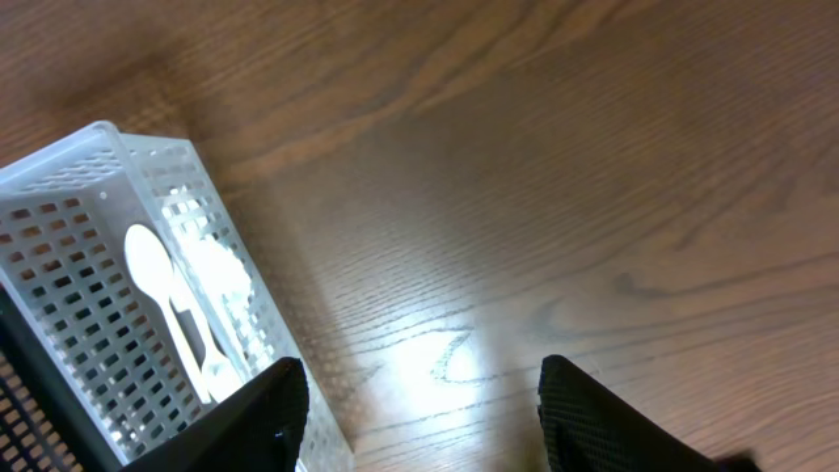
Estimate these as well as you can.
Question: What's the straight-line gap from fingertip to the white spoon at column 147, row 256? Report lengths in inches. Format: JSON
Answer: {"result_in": 13.5}

